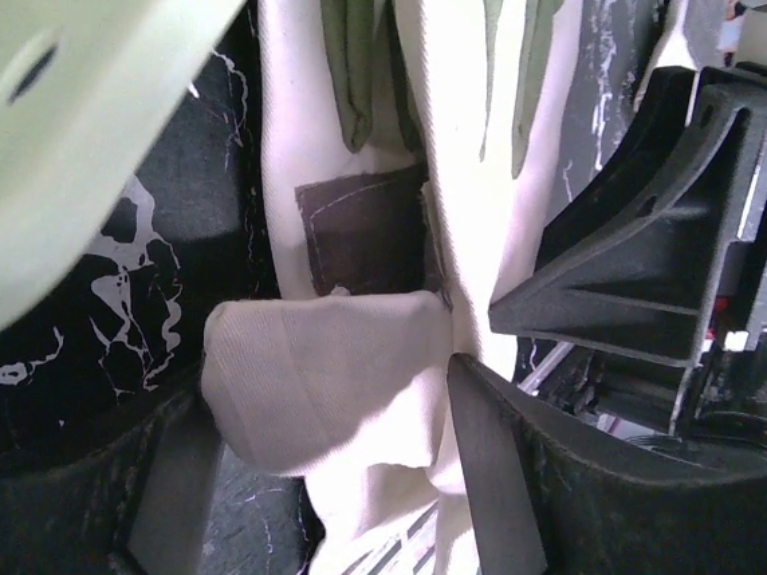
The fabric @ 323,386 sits 0.6 inches from the gripper's fingertips.
